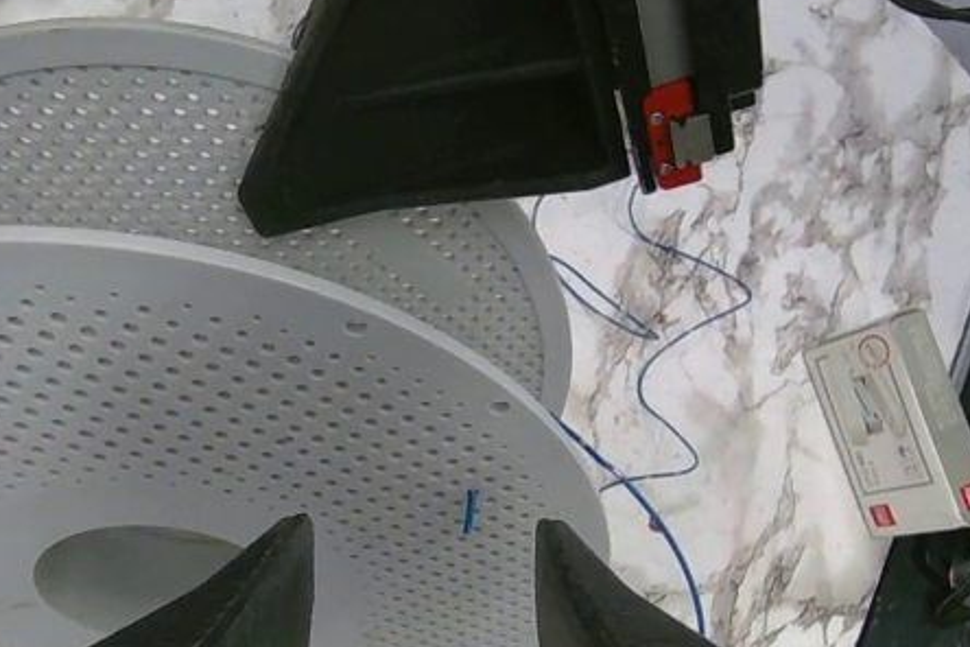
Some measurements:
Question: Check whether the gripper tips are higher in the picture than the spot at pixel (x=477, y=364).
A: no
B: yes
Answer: A

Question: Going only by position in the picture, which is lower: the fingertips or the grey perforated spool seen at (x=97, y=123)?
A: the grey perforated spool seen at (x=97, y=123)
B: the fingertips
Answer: B

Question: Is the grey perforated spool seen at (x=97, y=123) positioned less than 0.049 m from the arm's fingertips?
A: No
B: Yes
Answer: A

